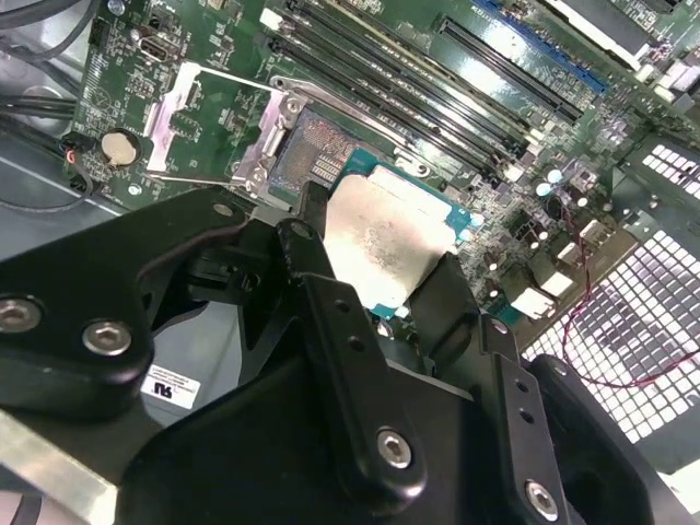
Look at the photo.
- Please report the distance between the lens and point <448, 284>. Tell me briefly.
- From where the picture was taken, point <448, 284> is about 13.8 centimeters away.
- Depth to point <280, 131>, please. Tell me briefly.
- The camera is separated from point <280, 131> by 24.2 centimeters.
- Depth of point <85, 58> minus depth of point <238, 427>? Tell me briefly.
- Seen from the camera, point <85, 58> lies further off than point <238, 427> by about 18.0 centimeters.
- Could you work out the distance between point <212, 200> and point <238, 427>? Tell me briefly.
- The distance from point <212, 200> to point <238, 427> is 6.0 centimeters.
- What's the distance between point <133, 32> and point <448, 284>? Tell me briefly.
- The direct distance between point <133, 32> and point <448, 284> works out to 19.9 centimeters.
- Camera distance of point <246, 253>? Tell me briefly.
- Point <246, 253> appears at a camera distance of 10.2 centimeters.
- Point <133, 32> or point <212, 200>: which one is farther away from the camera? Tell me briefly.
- Of the pair point <133, 32> and point <212, 200>, the one farther out is point <133, 32>.
